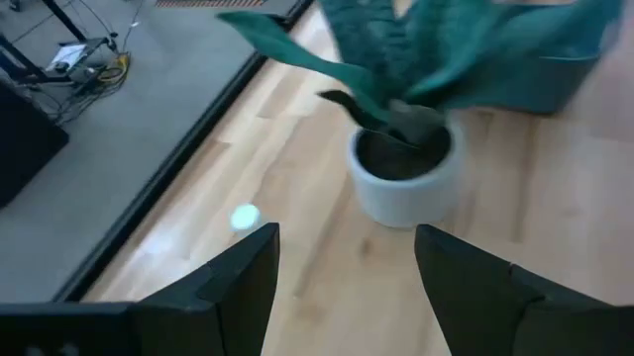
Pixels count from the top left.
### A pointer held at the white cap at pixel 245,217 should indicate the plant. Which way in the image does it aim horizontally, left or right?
right

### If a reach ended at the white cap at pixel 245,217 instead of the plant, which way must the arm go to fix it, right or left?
right

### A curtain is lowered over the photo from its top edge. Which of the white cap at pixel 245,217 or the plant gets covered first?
the plant

